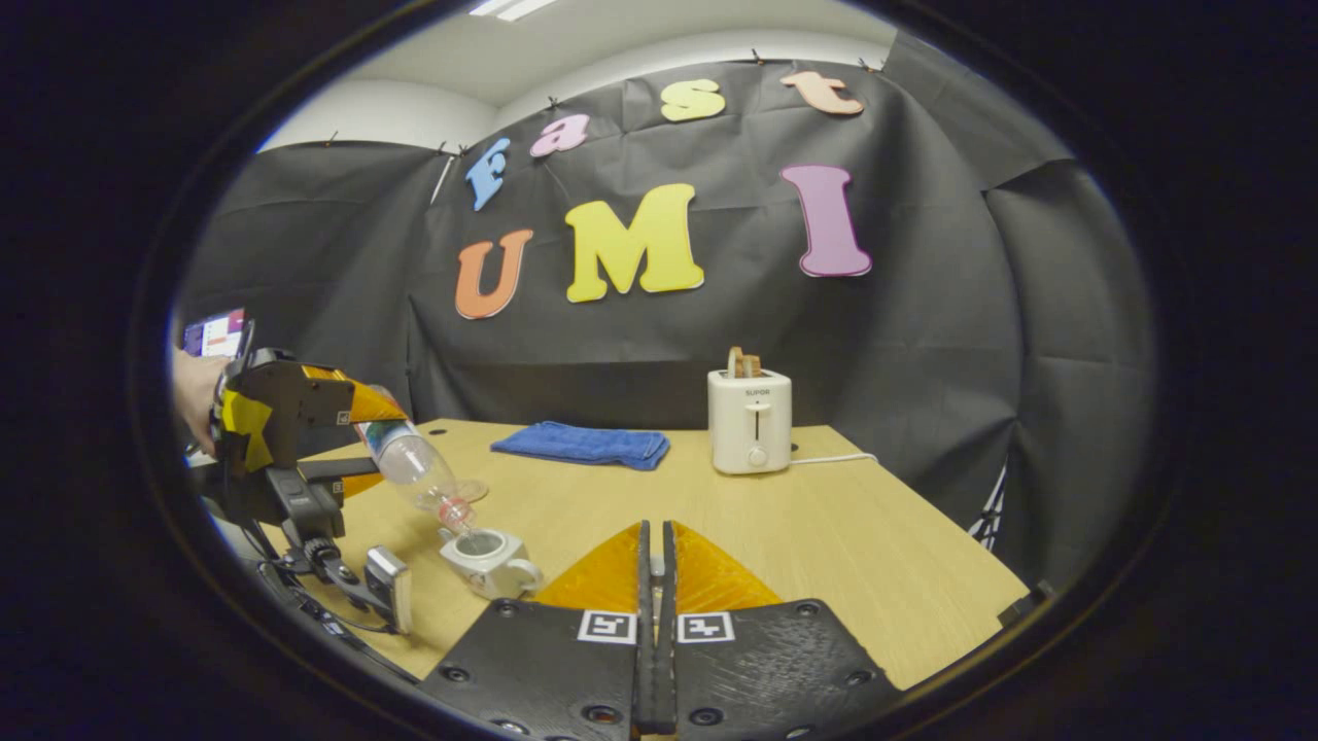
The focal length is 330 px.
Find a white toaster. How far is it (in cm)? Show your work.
Location: (748, 399)
Endpoints: (708, 421), (791, 421)
Apparent size = 791 - 708 = 83 px
True size ≈ 12.7 cm
Depth = focal length * true size / apparent size = 330 * 12.7 / 83 = 50.5 cm
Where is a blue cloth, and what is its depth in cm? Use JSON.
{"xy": [551, 440], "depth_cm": 65.2}
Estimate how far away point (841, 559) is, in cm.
23.1
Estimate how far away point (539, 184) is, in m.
0.844
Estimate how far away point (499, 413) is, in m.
0.898
